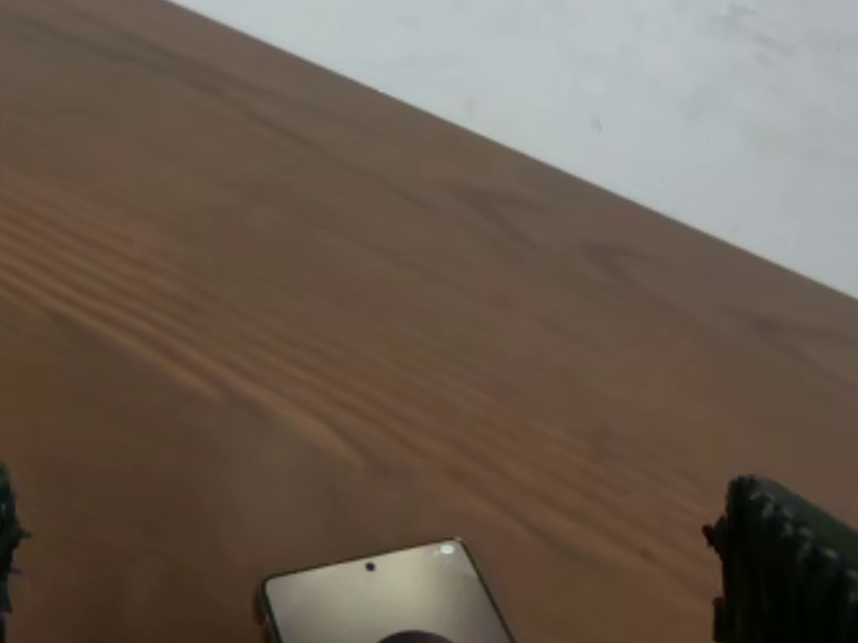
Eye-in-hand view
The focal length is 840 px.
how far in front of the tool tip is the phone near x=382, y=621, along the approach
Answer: Around 0.105 metres to go.
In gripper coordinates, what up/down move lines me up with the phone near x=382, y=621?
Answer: It's 0.149 metres down.
